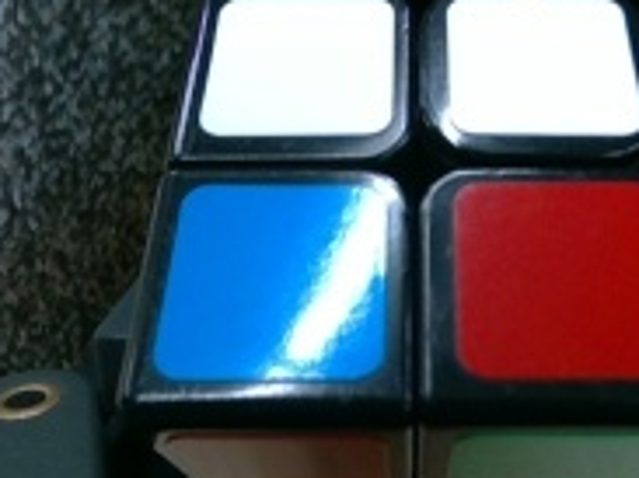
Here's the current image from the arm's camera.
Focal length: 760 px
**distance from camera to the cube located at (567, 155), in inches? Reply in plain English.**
About 2.1 inches.

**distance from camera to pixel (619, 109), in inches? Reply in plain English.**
About 2.1 inches.

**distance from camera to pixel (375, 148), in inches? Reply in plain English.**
About 2.2 inches.

